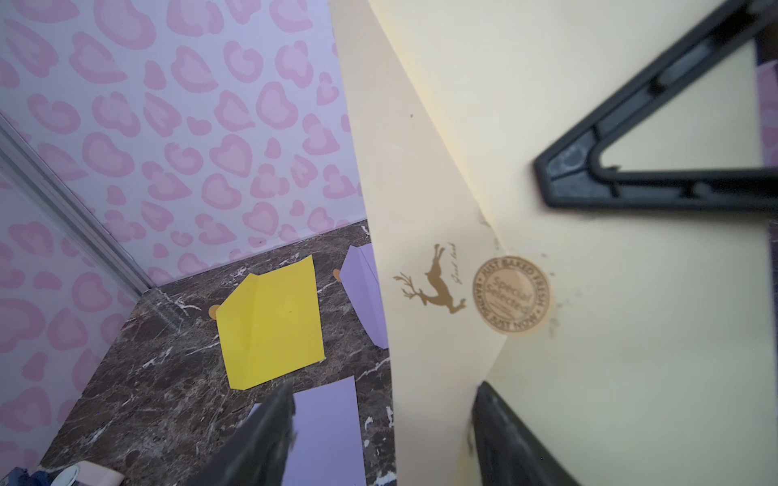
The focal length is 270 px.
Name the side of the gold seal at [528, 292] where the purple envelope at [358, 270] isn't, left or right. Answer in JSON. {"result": "right"}
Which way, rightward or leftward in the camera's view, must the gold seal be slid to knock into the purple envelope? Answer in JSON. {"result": "leftward"}
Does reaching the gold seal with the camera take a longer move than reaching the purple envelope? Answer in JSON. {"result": "no"}
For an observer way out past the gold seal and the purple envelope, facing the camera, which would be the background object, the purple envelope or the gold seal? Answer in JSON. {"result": "the gold seal"}
